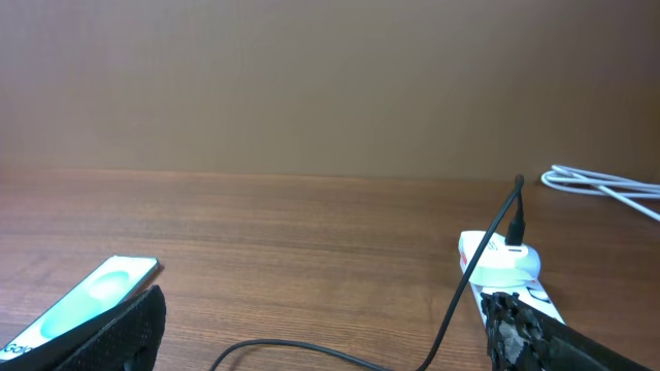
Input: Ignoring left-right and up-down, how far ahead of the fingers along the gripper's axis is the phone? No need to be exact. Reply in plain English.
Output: The along-axis distance from the fingertips to the phone works out to 9 inches.
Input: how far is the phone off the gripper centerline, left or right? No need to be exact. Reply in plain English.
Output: Centering the tool tip on the phone calls for a sideways translation of 9 inches left.
